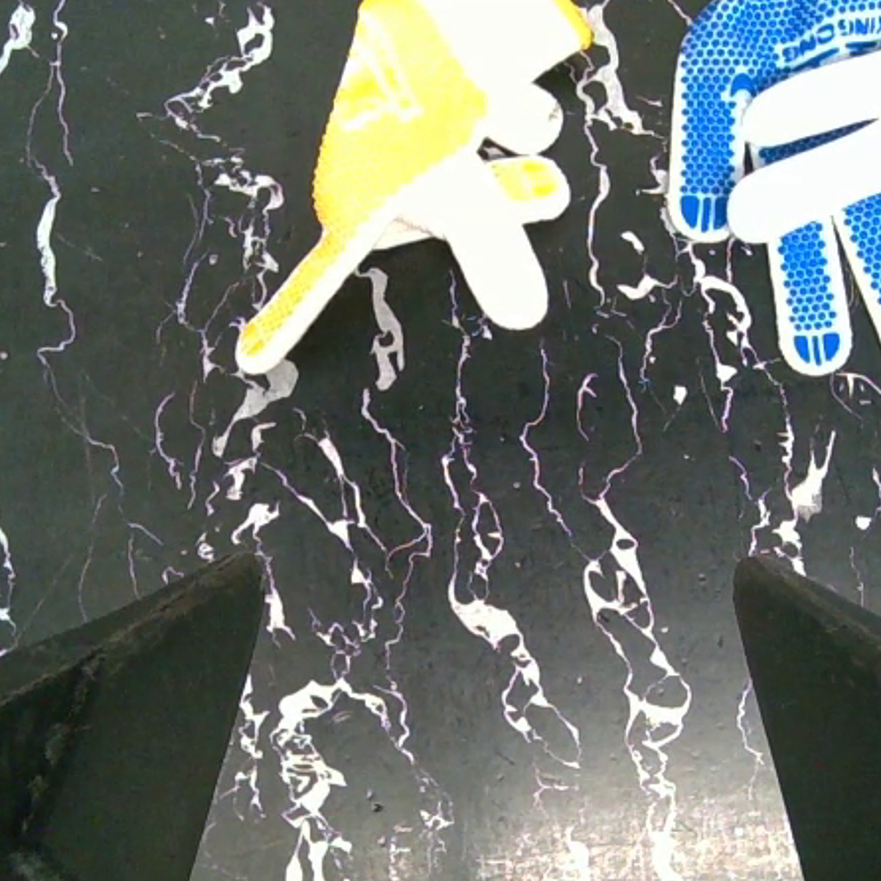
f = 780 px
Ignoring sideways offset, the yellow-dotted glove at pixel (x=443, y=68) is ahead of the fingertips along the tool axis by 0.238 m.
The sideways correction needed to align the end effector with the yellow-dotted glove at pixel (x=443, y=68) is 0.024 m left.
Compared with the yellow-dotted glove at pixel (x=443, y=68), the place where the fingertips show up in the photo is lower.
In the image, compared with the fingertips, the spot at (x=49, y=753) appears lower.
